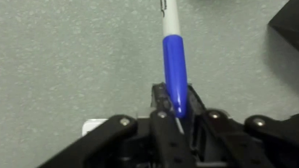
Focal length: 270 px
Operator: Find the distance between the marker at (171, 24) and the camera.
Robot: approx. 18cm
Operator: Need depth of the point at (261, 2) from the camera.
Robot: approx. 38cm
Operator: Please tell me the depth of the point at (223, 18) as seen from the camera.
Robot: approx. 38cm
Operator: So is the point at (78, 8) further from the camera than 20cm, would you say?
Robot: yes
